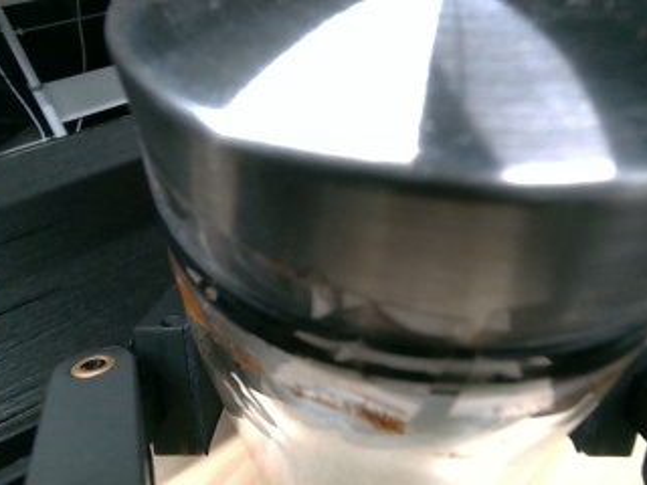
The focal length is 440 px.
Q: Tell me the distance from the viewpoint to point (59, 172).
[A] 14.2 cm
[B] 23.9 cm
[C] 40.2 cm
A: [B] 23.9 cm
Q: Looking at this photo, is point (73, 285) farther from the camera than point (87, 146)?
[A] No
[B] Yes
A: [A] No
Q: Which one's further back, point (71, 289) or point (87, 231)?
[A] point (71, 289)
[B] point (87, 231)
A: [B] point (87, 231)
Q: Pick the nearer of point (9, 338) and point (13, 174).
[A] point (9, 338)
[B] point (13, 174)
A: [A] point (9, 338)
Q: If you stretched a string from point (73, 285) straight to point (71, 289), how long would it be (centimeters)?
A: 0.2 cm
